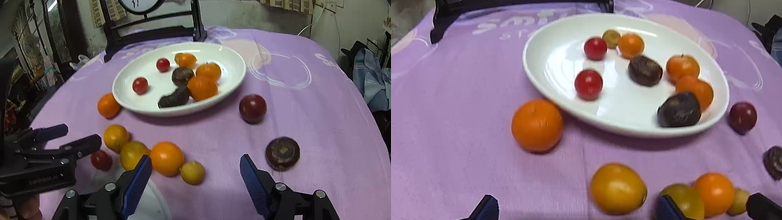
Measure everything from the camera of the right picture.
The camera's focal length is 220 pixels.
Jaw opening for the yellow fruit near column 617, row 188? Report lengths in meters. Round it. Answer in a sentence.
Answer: The real-world width of the yellow fruit near column 617, row 188 is close to 0.04 m.
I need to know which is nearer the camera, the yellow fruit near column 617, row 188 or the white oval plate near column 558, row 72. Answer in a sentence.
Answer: Of the yellow fruit near column 617, row 188 and the white oval plate near column 558, row 72, the one in front from the camera's view is the yellow fruit.
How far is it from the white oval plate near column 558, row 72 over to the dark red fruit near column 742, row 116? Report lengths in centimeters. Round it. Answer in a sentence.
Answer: Going straight from the white oval plate near column 558, row 72 to the dark red fruit near column 742, row 116 covers 23 cm.
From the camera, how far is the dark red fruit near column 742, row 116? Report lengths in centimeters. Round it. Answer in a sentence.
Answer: In this image, the depth of the dark red fruit near column 742, row 116 is roughly 20 cm.
